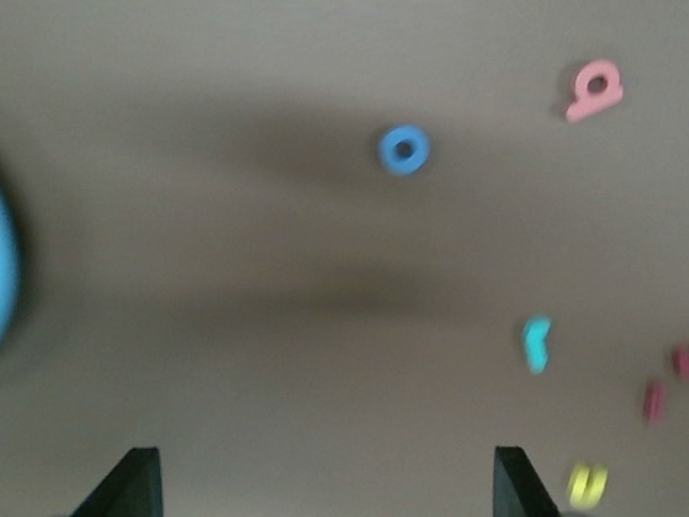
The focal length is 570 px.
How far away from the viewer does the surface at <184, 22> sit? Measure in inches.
10.8 in

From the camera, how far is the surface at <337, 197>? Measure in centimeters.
31.2 cm

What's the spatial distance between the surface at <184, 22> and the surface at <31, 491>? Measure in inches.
12.1 in

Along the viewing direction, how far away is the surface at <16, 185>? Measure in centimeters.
30.0 cm

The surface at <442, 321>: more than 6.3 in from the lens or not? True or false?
true

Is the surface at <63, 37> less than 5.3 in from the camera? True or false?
false

